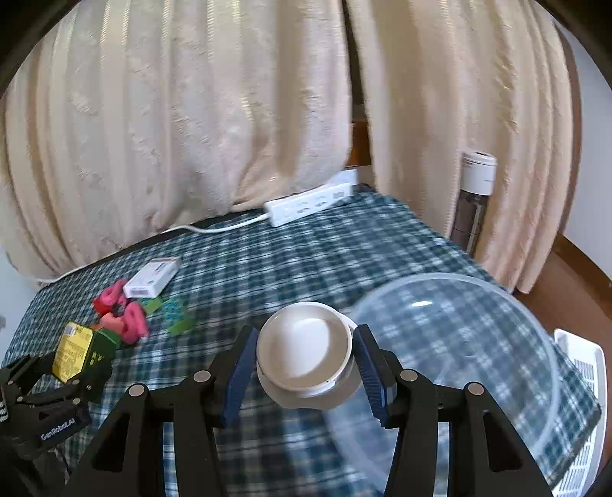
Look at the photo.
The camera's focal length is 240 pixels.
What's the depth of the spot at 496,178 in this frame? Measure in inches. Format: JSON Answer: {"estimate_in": 21.5}
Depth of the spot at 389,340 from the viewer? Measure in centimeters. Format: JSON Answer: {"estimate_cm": 21.6}
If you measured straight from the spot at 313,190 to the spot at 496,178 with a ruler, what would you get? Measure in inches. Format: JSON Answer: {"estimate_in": 24.9}
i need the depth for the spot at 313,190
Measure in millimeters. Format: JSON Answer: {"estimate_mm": 449}
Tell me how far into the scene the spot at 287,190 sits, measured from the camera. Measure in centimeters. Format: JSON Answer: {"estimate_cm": 41.8}
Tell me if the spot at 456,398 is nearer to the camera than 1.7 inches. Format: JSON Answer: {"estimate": false}
